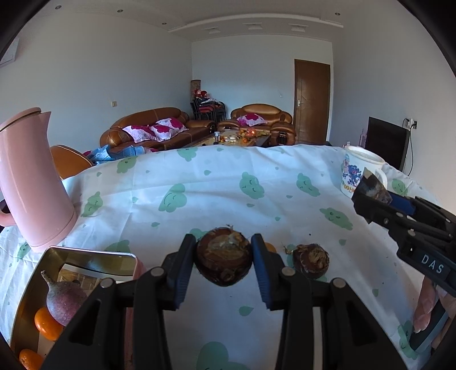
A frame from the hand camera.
Operator: Looking at the dark round fruit at 224,259, how wide is it?
a. 2.9 in
b. 1.4 in
Robot: b
Operator: Of the table at 217,196 and the dark round fruit at 224,259, which lies nearer to the camera?
a. the table
b. the dark round fruit
Robot: b
Operator: Next, the distance between the table at 217,196 and the dark round fruit at 224,259.
a. 1.8 in
b. 3.8 in
c. 0.8 in
d. 8.0 in
Robot: d
